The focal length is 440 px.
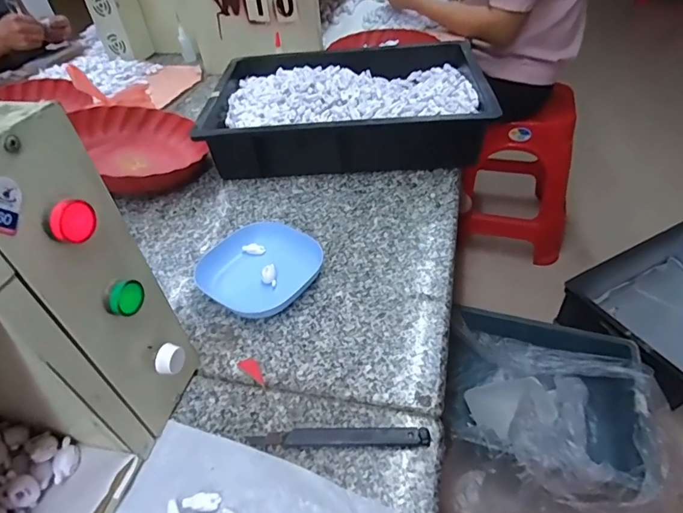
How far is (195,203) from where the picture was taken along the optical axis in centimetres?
69.1

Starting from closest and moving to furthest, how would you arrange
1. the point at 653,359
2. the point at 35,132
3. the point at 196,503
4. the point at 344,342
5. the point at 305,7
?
1. the point at 35,132
2. the point at 196,503
3. the point at 344,342
4. the point at 305,7
5. the point at 653,359

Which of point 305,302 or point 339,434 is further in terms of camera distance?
point 305,302

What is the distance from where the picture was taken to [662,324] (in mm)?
1409

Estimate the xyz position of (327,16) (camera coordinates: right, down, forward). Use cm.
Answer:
(-4.0, -68.1, 126.2)

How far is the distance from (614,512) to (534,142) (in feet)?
3.233

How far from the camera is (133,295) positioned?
333 millimetres

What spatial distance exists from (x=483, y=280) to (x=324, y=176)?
1.175 meters

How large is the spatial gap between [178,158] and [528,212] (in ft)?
5.074

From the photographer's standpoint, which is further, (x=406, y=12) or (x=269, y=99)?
(x=406, y=12)

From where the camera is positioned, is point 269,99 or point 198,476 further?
point 269,99

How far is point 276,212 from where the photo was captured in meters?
0.653

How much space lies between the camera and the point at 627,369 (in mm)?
1048

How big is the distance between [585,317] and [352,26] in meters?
1.045

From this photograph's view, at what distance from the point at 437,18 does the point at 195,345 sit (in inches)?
42.59

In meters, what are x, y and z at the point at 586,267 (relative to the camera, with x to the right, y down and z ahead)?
(0.934, 0.040, 1.693)

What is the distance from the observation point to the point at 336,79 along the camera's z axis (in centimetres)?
77.2

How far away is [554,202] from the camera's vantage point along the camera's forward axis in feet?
4.739

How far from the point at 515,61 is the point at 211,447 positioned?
121.3 cm

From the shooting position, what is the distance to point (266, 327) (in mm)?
497

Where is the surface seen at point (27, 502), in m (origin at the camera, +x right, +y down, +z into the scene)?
(-0.243, 0.191, 0.345)

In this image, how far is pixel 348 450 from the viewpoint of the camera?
1.254 feet

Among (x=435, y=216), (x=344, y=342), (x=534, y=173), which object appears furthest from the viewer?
(x=534, y=173)
